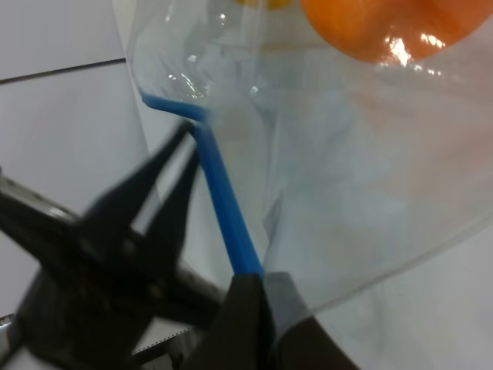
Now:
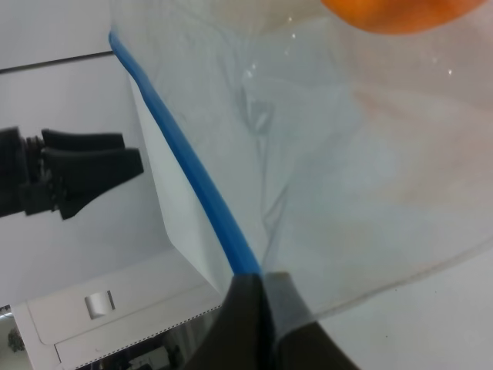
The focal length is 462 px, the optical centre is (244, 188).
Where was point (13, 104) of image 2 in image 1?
[17, 114]
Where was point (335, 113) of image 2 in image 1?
[336, 120]
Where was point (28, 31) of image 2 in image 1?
[32, 42]
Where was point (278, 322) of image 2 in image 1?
on the gripper
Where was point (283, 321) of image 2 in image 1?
on the gripper
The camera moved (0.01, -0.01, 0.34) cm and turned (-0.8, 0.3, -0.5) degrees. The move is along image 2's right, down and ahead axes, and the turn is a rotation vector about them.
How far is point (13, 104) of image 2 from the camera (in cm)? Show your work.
Match in image 1: (17, 114)
Lens distortion: small
With the camera's turn undone = (17, 114) rotated by (0.8, -0.3, 0.5) degrees = (14, 105)
Parallax in x = 14 − 13 = 1 px, too small to triangulate
Depth ≈ 66.4 cm
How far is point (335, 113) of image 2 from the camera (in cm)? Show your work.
Match in image 1: (336, 120)
Lens distortion: small
With the camera's turn undone = (336, 120) rotated by (0.8, -0.3, 0.5) degrees = (334, 114)
Parallax in x = 334 − 335 = -1 px, too small to triangulate
Depth ≈ 24.7 cm
